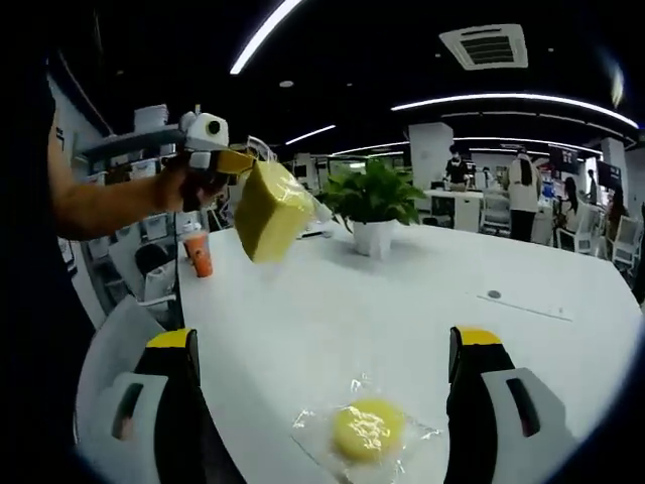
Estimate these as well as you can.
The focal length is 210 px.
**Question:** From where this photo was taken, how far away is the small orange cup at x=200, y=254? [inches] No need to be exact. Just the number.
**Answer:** 25

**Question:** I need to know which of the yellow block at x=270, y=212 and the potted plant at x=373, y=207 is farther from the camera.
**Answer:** potted plant

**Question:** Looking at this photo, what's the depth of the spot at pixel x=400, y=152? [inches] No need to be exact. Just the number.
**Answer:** 213

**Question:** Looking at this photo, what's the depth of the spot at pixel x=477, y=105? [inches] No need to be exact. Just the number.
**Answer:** 120

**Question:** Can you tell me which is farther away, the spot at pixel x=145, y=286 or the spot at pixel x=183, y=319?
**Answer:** spot at pixel x=145, y=286

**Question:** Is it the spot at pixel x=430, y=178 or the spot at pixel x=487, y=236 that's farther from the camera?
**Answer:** spot at pixel x=430, y=178

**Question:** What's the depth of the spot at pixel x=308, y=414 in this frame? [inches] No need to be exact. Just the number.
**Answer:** 8

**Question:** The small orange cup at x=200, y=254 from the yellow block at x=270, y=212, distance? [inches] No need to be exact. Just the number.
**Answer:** 24

